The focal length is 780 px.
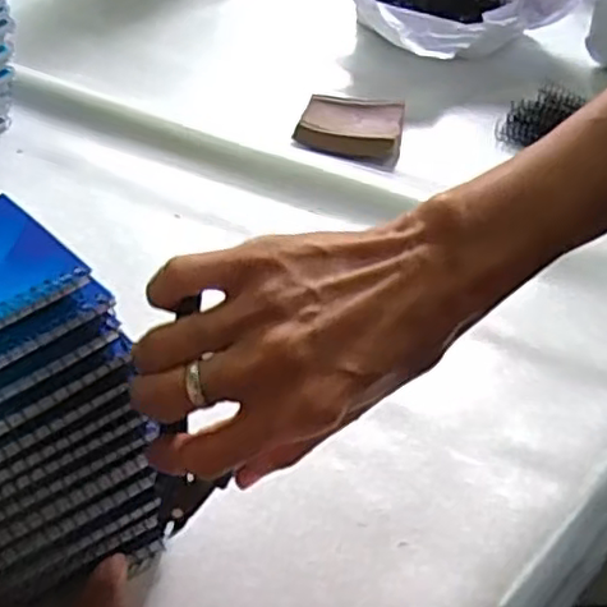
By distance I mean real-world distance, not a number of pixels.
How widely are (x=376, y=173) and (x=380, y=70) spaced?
20.6cm

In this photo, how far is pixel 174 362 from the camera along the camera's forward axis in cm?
29.2

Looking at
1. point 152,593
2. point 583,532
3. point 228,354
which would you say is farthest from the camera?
point 583,532

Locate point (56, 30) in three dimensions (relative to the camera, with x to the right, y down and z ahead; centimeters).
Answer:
(-29.9, -33.1, 89.9)

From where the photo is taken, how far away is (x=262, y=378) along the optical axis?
28.0cm

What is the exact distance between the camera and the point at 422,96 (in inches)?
29.79

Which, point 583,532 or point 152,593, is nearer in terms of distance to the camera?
point 152,593

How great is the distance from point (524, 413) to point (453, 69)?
45.4 centimetres

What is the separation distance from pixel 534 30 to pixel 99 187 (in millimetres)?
537

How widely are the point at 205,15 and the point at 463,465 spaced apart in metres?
0.693

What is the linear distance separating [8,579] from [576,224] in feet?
0.916

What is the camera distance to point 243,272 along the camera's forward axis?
0.951 ft

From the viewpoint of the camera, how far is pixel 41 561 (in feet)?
1.137

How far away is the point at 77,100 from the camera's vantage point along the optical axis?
0.723 m

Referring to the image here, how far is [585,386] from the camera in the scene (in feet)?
1.527

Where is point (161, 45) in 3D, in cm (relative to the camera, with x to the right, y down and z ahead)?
(-16.1, -29.3, 84.8)

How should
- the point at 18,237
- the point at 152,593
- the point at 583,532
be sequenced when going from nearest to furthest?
1. the point at 18,237
2. the point at 152,593
3. the point at 583,532

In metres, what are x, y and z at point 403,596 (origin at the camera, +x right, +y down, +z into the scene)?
(0.044, 0.129, 0.367)

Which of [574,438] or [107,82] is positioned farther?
[107,82]

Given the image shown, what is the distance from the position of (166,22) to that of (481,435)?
67.2 cm

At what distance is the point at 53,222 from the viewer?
590 millimetres

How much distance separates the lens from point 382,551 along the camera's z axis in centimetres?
38.5

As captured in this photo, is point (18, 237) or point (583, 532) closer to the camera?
point (18, 237)
